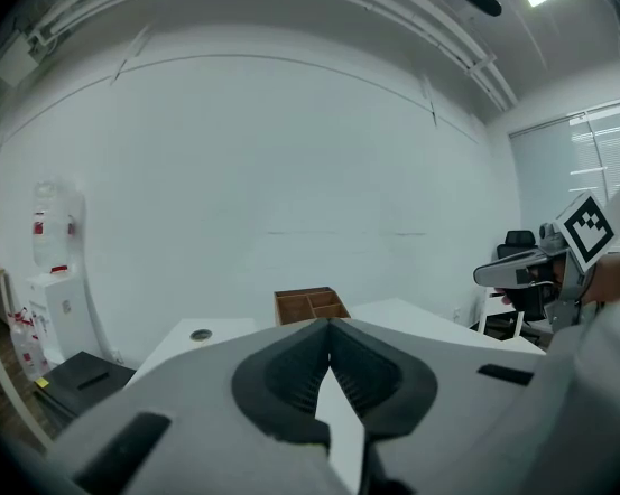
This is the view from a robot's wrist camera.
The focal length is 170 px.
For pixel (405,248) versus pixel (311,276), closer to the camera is pixel (311,276).
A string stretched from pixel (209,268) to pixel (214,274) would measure 4.0 centimetres.
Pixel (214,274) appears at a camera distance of 73.7 centimetres.
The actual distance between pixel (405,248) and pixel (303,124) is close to 94.8 centimetres.
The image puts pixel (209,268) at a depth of 73.0 centimetres.
